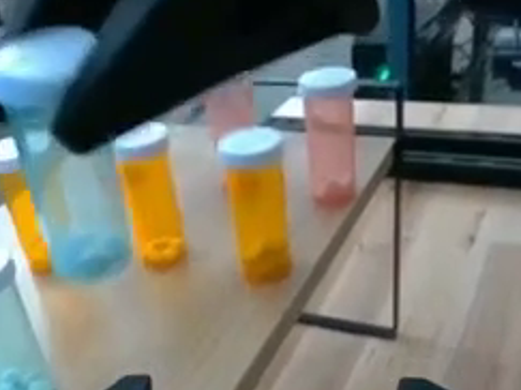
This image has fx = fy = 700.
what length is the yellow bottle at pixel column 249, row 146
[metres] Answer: 0.066 m
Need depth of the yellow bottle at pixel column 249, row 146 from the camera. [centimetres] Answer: 27.0 cm
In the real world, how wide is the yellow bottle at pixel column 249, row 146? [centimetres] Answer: 2.2 cm
